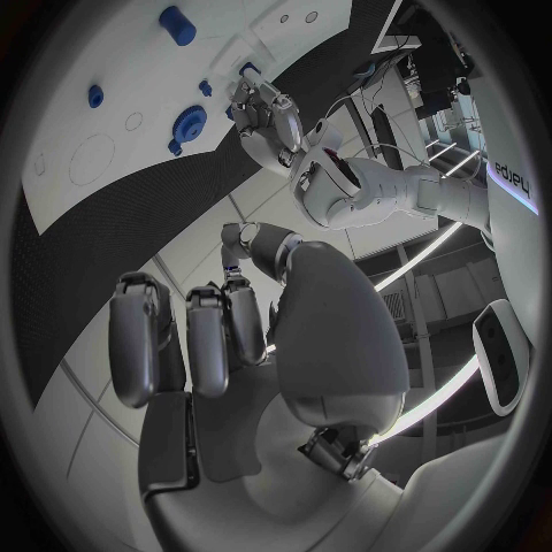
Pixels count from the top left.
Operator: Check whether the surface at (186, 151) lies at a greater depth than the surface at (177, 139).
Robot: Yes.
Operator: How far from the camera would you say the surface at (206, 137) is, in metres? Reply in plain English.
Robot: About 0.265 m from the camera.
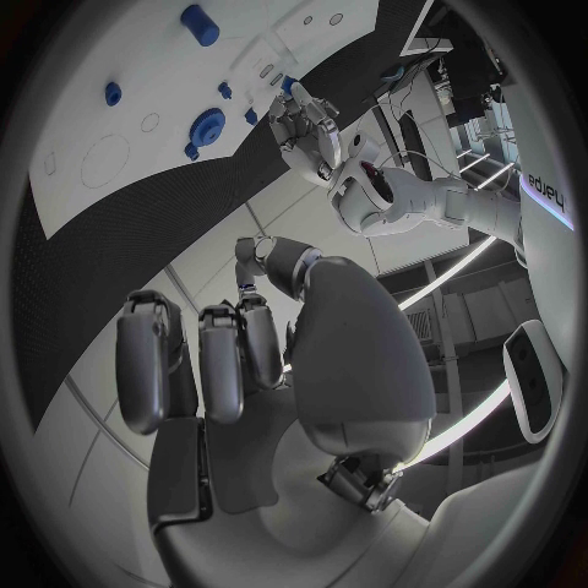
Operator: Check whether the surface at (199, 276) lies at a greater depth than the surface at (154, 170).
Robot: Yes.
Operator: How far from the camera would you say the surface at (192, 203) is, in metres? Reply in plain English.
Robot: About 0.418 m from the camera.
